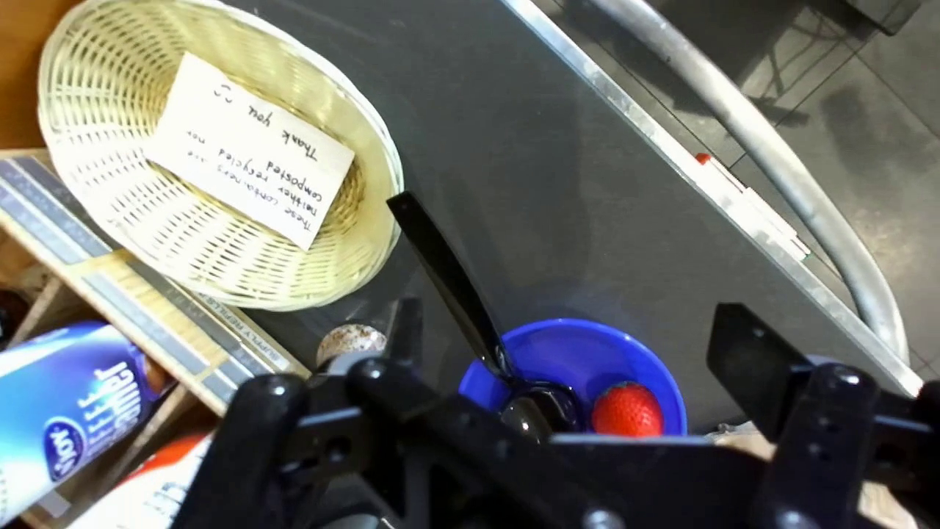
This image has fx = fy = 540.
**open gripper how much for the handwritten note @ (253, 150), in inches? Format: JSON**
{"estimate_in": 3.0}

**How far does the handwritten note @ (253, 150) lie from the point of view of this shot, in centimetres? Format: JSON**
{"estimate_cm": 35.6}

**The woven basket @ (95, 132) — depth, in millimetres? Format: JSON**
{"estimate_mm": 347}

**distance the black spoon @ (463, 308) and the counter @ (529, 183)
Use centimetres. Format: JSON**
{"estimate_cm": 9.3}

